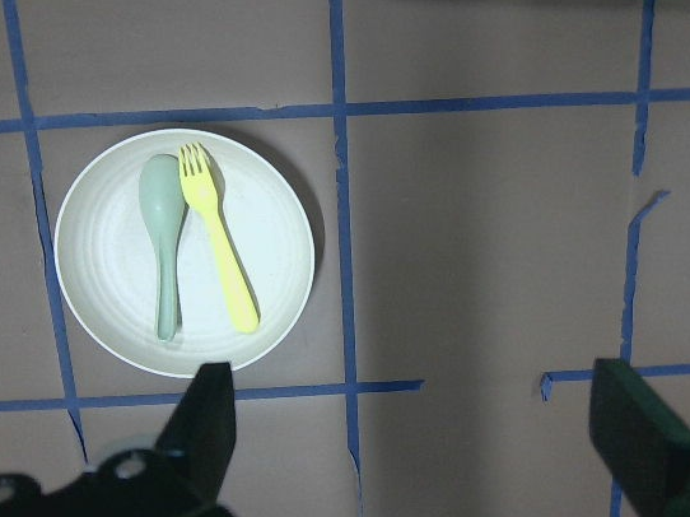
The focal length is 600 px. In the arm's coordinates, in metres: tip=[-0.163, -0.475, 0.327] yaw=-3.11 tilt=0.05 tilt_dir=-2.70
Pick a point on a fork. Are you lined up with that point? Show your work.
Fork: pixel (197, 185)
Going straight down, the gripper lands at: (374, 203)
Error right in the picture ≈ -0.135 m
Error up in the picture ≈ 0.019 m
Picture right, in the arm's axes = (cos(yaw), sin(yaw)) = (cos(-3.11), sin(-3.11)) = (-1.000, -0.032)
Picture up, in the arm's axes = (-sin(yaw), cos(yaw)) = (0.032, -1.000)
Move = error right * picture right + error up * picture up = -0.135 * (-1.000, -0.032) + 0.019 * (0.032, -1.000) = (0.136, -0.015) m
Target = tip + move = (-0.163, -0.475) + (0.136, -0.015) = (-0.027, -0.490) m
Length of the move = sqrt(0.136^2 + (-0.015)^2) = 0.137 m
Lined up (within 0.02 m)? 0.137 >= 0.02, so no
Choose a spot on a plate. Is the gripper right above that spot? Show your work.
Plate: pixel (105, 252)
Going straight down, the gripper lands at: (374, 203)
Error right in the picture ≈ -0.220 m
Error up in the picture ≈ -0.036 m
Picture right, in the arm's axes = (cos(yaw), sin(yaw)) = (cos(-3.11), sin(-3.11)) = (-1.000, -0.032)
Picture up, in the arm's axes = (-sin(yaw), cos(yaw)) = (0.032, -1.000)
Move = error right * picture right + error up * picture up = -0.220 * (-1.000, -0.032) + (-0.036) * (0.032, -1.000) = (0.219, 0.043) m
Target = tip + move = (-0.163, -0.475) + (0.219, 0.043) = (0.056, -0.432) m
Length of the move = sqrt(0.219^2 + 0.043^2) = 0.223 m
Lined up (within 0.02 m)? 0.223 >= 0.02, so no
